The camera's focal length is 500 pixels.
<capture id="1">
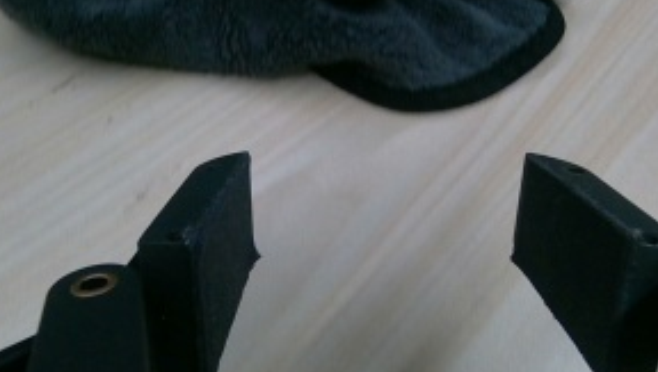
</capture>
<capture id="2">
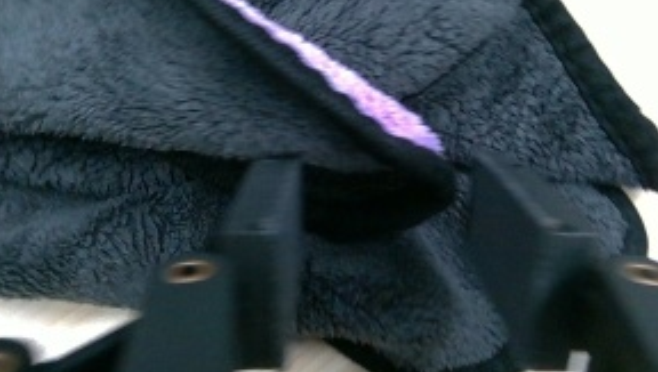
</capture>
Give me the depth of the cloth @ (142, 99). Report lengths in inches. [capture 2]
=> ~3.7 inches
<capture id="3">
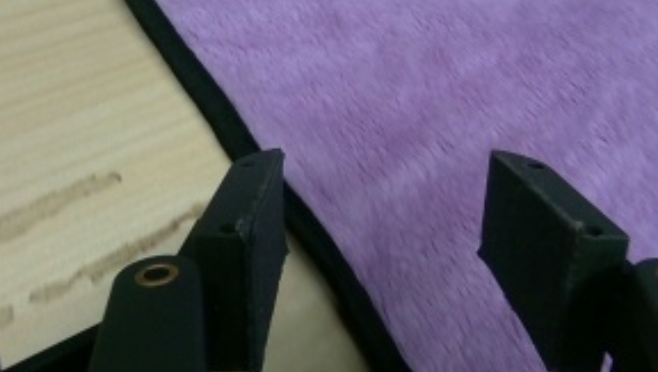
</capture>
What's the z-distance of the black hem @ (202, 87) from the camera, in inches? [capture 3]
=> ~6.4 inches
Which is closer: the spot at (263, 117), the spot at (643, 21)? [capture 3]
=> the spot at (263, 117)
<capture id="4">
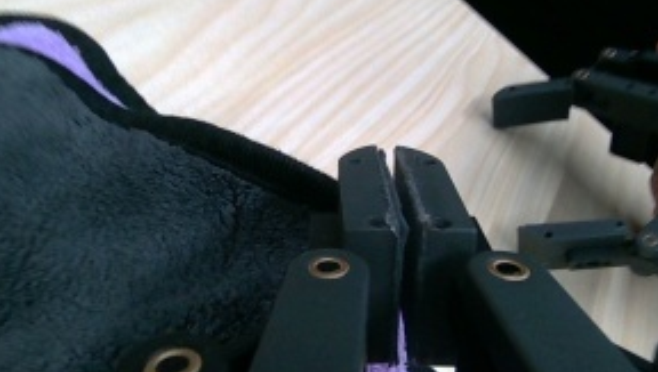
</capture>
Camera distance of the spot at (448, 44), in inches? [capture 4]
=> ~11.8 inches
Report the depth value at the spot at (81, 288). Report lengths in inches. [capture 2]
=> ~4.1 inches
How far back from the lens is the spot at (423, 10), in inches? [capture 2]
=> ~4.5 inches
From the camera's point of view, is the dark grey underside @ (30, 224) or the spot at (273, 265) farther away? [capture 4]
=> the spot at (273, 265)
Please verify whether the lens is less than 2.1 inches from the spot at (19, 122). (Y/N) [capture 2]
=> N
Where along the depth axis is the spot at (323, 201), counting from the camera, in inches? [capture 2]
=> ~4.0 inches
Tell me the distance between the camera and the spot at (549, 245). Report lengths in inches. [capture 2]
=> ~2.8 inches
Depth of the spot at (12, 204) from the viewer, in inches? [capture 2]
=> ~4.2 inches
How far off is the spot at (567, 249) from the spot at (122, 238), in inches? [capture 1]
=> ~4.7 inches
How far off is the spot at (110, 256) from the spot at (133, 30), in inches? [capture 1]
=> ~3.1 inches
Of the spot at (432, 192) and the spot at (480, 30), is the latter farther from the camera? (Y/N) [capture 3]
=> Y
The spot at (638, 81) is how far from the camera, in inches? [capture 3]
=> ~7.0 inches
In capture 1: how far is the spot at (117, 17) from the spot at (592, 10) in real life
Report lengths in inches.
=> ~7.1 inches
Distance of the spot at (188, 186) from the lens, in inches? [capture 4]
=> ~5.7 inches
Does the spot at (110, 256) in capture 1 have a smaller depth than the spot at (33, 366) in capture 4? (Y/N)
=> N
